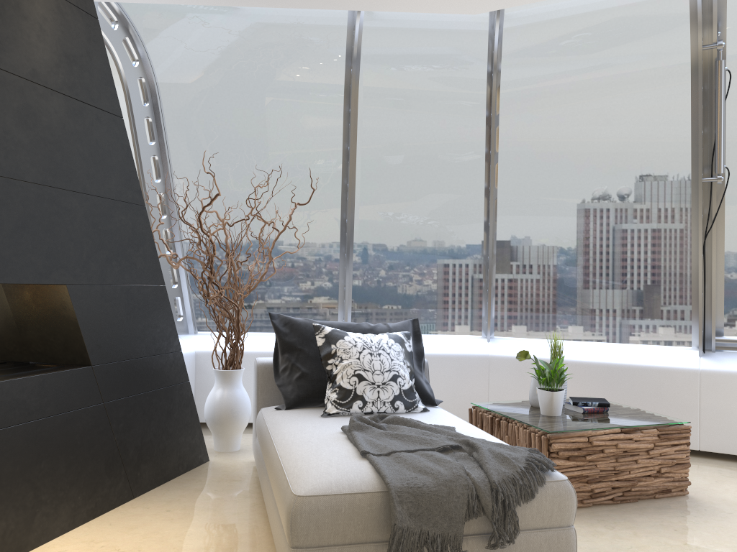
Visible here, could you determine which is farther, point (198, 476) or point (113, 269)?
point (198, 476)

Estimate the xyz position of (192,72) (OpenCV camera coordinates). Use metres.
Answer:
(-1.38, -1.60, 5.02)

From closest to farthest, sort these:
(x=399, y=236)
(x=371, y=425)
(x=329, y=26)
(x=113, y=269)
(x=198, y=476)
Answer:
(x=371, y=425), (x=113, y=269), (x=198, y=476), (x=329, y=26), (x=399, y=236)

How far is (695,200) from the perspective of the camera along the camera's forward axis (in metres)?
4.68

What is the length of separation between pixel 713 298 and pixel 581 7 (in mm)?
2288

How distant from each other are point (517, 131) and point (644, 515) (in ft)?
10.1

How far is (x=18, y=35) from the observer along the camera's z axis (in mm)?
2671

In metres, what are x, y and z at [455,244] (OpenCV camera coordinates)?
(0.75, -0.28, 5.54)

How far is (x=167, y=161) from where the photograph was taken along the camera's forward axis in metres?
5.21

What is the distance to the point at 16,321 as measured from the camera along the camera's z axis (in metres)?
3.13

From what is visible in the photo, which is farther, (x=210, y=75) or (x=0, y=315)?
(x=210, y=75)

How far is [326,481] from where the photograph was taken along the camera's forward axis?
240 cm

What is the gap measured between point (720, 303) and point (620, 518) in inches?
89.3

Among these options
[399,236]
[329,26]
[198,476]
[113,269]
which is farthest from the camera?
[399,236]

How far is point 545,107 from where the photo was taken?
5045 mm

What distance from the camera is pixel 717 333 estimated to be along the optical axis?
4844mm

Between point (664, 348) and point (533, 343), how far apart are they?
0.99 meters

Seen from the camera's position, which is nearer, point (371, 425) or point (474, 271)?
point (371, 425)

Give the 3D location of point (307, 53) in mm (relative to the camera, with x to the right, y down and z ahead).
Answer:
(-472, -1731, 4958)

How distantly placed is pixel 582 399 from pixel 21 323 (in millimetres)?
3204

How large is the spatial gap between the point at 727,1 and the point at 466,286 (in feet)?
9.25

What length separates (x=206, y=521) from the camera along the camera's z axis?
10.3ft

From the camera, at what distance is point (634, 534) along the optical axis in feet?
10.1
